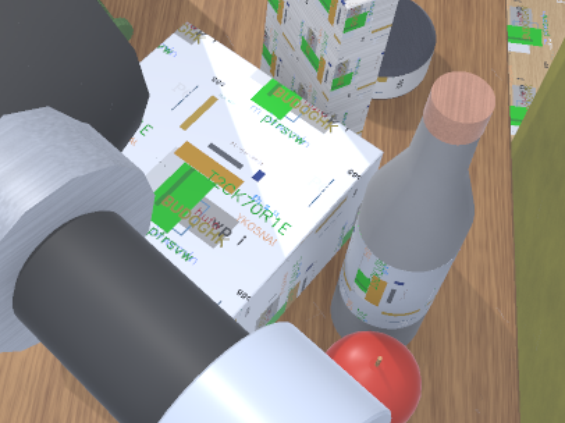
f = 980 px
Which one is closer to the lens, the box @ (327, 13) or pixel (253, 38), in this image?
the box @ (327, 13)
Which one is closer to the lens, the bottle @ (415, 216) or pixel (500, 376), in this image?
the bottle @ (415, 216)
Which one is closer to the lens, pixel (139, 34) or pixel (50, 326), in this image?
pixel (50, 326)
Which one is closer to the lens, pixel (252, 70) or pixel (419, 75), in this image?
pixel (252, 70)
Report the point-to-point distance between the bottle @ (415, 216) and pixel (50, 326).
24 centimeters
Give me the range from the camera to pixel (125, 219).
35 centimeters
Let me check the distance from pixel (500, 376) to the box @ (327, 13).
26 centimeters
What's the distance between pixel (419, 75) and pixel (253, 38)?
13 centimeters
